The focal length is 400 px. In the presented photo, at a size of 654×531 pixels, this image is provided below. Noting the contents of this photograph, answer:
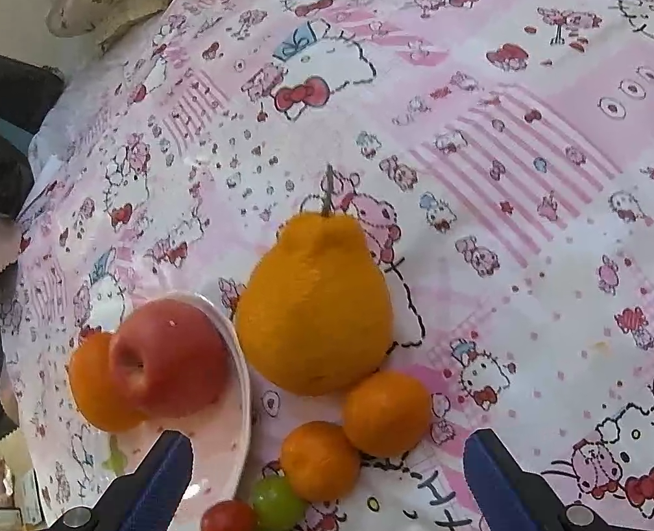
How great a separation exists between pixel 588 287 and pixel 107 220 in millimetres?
504

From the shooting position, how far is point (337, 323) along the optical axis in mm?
178

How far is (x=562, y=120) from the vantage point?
0.193 metres

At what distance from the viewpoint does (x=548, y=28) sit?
21.9 centimetres

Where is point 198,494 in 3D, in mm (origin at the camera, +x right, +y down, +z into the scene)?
(-96, 164, 247)

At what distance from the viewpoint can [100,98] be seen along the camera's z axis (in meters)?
0.719

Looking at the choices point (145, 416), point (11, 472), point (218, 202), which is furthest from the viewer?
point (11, 472)

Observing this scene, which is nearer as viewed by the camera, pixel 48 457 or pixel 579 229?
pixel 579 229

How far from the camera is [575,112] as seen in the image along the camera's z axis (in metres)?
0.190

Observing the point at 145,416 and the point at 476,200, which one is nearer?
the point at 476,200

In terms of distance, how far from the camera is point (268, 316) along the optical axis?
7.37 inches

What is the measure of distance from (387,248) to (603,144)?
14.5 centimetres

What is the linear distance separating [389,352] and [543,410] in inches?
3.62

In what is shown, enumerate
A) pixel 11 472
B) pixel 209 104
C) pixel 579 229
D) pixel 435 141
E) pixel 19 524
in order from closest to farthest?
pixel 579 229
pixel 435 141
pixel 209 104
pixel 19 524
pixel 11 472

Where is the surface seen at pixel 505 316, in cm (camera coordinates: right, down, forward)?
(9.0, 2.3, 18.5)

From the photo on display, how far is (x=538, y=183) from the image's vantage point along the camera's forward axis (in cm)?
19.2

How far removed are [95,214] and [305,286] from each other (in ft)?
1.403

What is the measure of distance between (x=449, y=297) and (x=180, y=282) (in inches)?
8.83

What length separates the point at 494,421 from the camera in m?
0.171

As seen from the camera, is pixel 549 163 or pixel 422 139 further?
pixel 422 139

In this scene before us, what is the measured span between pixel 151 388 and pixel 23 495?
205.5cm

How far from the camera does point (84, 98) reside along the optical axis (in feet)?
2.727

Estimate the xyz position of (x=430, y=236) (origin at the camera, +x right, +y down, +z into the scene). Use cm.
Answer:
(5.9, -1.8, 22.3)
